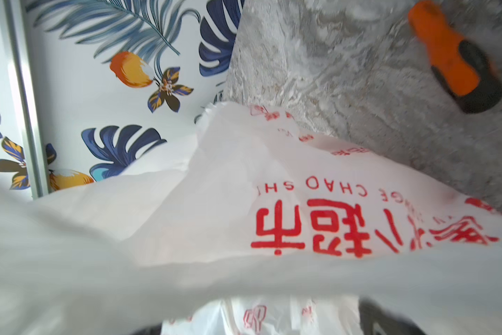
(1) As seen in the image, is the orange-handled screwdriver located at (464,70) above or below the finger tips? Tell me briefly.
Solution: In the image, the orange-handled screwdriver located at (464,70) is above the finger tips.
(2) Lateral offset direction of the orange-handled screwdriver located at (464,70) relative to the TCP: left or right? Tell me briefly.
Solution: From what I can see, right.
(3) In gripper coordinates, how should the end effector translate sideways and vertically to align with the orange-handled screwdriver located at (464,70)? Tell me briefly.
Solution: Shift 156 mm to the right and 66 mm up.
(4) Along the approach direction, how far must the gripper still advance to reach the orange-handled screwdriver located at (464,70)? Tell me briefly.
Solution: About 134 mm.
